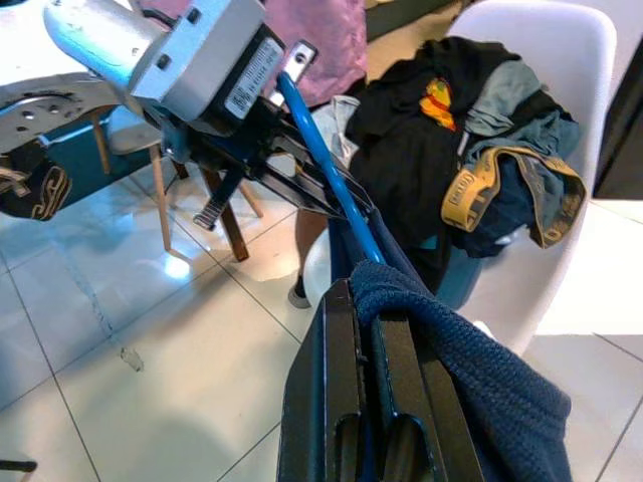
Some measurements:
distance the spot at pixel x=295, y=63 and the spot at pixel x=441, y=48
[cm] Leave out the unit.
45.7
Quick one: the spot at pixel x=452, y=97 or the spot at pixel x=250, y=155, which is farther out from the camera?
spot at pixel x=452, y=97
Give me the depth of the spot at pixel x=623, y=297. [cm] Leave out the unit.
92.1
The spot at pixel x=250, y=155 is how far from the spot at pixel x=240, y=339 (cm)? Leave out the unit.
91.8
